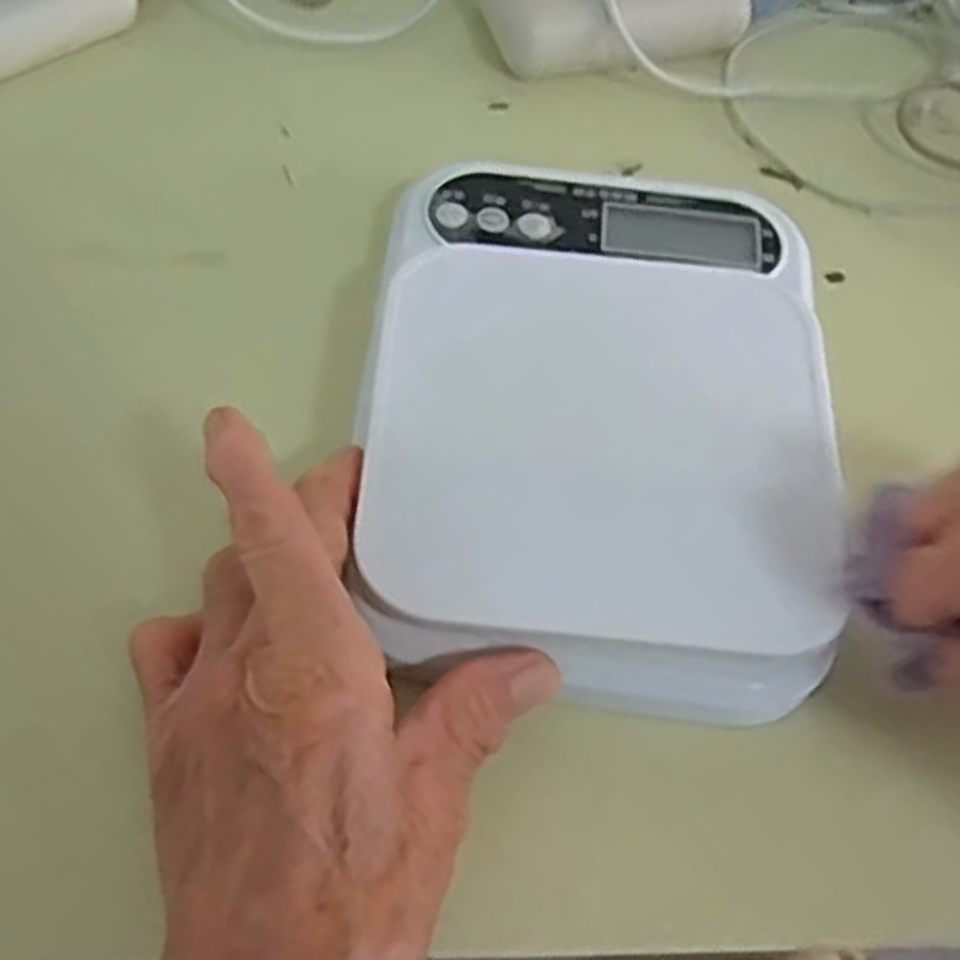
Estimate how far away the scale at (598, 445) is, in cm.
33.3
